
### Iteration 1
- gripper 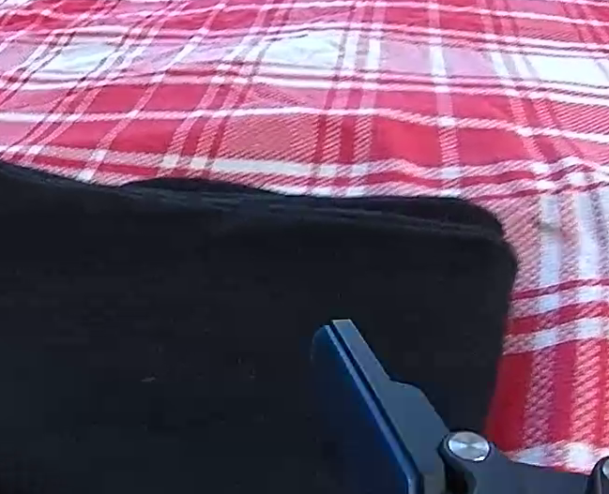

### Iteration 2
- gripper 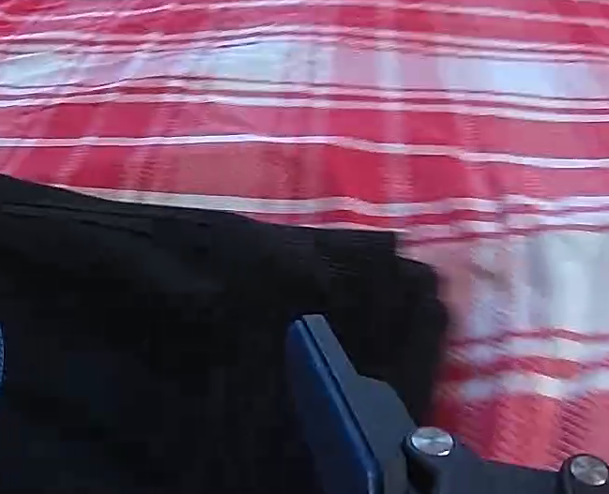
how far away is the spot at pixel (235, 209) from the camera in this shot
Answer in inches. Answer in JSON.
{"estimate_in": 10.1}
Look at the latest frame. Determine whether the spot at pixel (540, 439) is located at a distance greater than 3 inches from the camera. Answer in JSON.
{"estimate": true}
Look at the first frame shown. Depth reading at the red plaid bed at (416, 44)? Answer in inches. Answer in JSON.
{"estimate_in": 13.5}
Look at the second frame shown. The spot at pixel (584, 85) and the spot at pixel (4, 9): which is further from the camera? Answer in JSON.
{"estimate": "spot at pixel (4, 9)"}
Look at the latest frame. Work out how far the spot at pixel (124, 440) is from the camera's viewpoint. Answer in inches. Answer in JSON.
{"estimate_in": 6.8}
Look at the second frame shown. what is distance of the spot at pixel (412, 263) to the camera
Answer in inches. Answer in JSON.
{"estimate_in": 7.9}
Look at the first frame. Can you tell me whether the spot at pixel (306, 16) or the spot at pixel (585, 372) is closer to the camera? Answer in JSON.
{"estimate": "spot at pixel (585, 372)"}
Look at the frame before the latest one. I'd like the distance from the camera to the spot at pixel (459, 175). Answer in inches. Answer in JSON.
{"estimate_in": 9.1}
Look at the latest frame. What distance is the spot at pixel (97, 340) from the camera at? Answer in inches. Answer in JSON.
{"estimate_in": 7.5}
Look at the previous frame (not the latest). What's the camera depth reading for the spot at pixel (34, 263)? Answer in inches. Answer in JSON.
{"estimate_in": 7.6}
